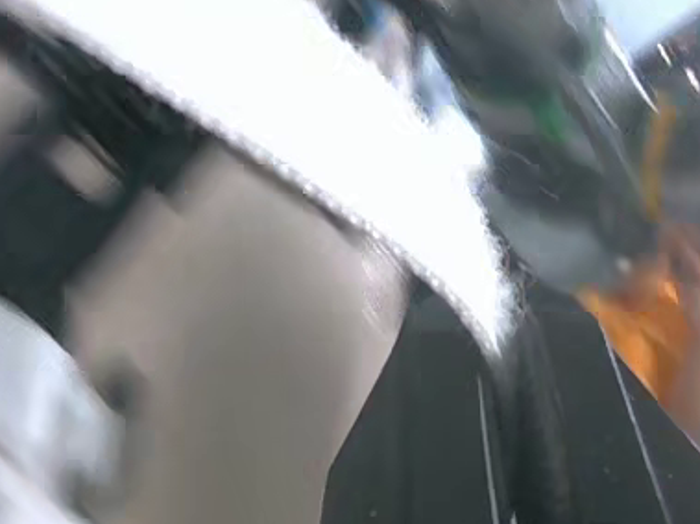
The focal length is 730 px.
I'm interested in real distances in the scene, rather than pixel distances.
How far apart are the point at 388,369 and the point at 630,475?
24 millimetres

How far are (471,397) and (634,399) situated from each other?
0.015 metres

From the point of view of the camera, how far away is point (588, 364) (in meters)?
0.068

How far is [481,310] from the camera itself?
0.072 metres

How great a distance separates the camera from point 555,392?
0.065 metres

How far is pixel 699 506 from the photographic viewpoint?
0.057 m

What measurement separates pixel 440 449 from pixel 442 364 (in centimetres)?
1.0

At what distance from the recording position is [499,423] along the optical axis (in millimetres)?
67

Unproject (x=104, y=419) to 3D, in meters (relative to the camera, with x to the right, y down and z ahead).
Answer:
(-0.064, 0.042, 0.198)

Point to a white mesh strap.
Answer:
(292,135)

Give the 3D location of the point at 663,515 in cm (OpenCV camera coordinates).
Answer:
(2.5, 2.1, 5.6)

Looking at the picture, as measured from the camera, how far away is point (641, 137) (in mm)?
311

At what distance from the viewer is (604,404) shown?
64 mm

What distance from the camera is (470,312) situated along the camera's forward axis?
0.233 feet
